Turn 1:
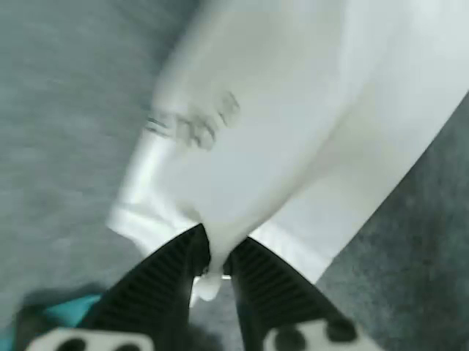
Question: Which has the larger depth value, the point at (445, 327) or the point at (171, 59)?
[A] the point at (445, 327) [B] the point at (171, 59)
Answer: A

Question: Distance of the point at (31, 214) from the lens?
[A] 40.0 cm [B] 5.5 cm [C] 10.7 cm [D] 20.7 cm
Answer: D

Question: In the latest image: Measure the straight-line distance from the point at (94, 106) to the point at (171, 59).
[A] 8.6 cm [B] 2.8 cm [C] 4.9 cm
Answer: C

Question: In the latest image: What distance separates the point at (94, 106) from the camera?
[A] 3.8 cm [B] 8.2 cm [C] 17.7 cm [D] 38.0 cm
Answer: C

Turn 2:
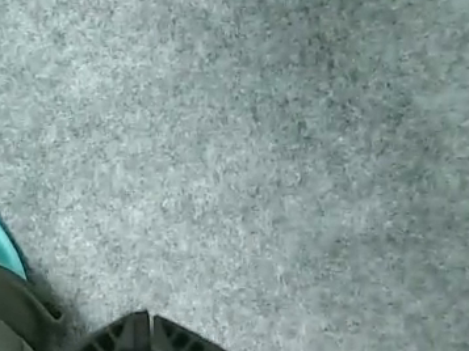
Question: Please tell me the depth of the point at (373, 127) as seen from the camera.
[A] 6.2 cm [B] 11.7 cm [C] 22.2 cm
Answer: C

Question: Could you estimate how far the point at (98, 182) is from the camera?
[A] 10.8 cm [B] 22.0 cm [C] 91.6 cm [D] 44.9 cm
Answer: B

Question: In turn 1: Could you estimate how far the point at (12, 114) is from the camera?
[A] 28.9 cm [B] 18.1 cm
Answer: B

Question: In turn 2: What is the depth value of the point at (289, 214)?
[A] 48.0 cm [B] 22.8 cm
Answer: B

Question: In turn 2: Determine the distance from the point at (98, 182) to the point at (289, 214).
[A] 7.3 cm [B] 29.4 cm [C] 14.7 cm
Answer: A

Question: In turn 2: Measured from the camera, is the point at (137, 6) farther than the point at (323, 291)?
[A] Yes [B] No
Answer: B

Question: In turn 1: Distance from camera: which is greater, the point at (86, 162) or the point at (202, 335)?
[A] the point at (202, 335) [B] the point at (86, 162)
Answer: A

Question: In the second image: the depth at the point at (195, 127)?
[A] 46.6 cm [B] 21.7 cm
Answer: B

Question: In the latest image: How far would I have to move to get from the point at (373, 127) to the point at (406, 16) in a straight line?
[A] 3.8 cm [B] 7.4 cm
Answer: A

